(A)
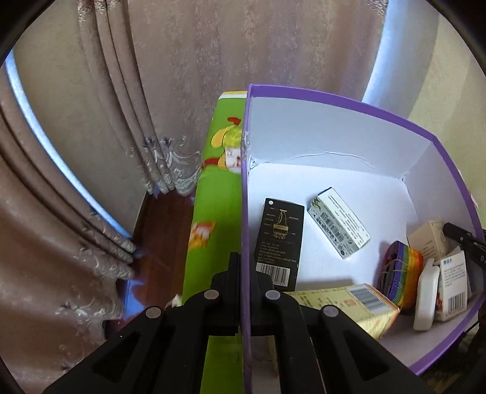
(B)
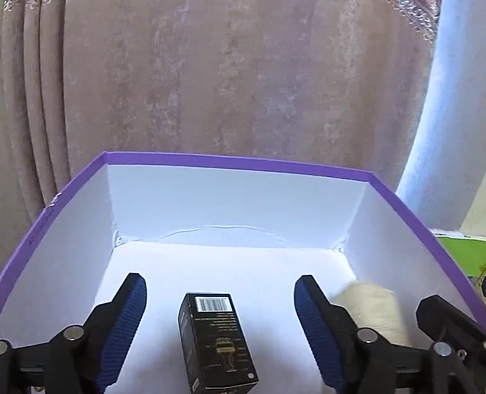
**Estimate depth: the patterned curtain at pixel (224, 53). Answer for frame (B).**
0.485 m

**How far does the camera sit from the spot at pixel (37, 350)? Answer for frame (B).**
0.059 m

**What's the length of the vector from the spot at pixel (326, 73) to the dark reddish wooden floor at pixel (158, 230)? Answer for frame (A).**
1.043 m

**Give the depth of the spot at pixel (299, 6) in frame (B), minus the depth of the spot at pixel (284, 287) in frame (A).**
0.291 m

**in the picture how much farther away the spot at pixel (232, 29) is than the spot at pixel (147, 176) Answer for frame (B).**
0.184 m

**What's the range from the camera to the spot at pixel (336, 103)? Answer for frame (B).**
0.526 m

